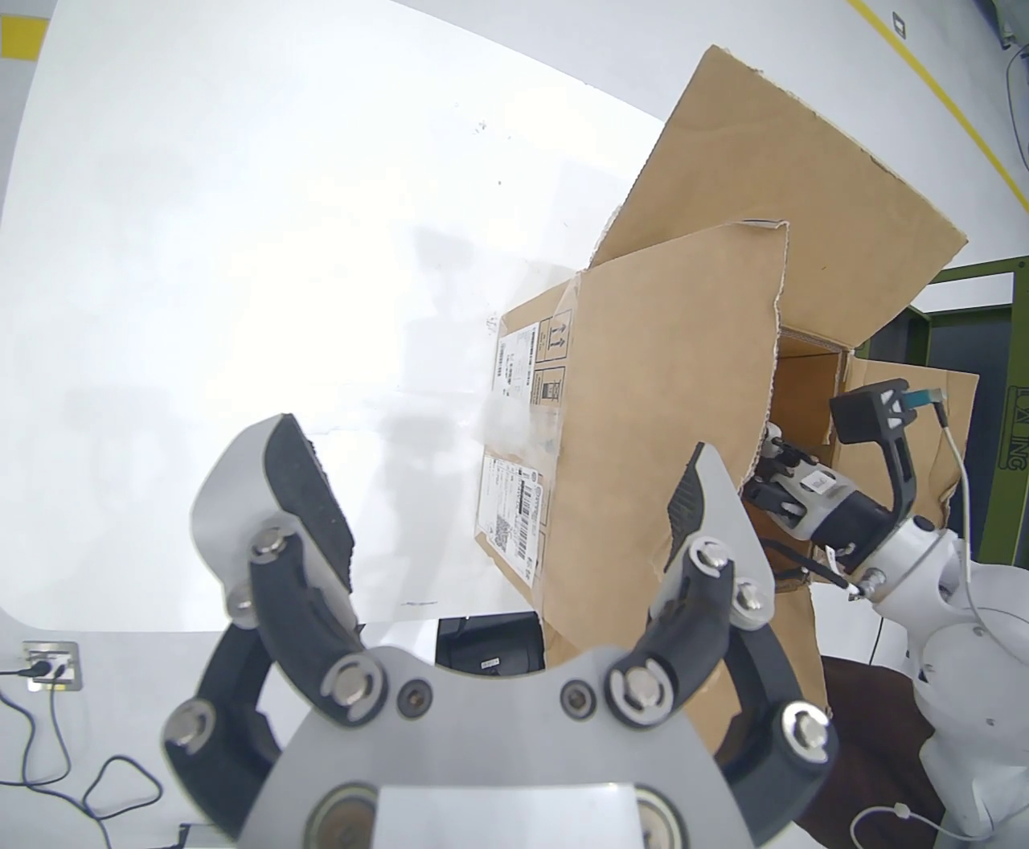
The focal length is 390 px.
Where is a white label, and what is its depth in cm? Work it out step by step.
Location: (516, 352)
Endpoints: (510, 396), (520, 329)
Span in pixels = √((520 - 510)² + (396 - 329)²) = 68 px
True span ≈ 6.0 cm
Depth = focal length · true span / span in pixels = 390 · 6.0 / 68 = 34.4 cm
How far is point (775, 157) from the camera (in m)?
0.198
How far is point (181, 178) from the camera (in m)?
0.291
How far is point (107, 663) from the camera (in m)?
0.324
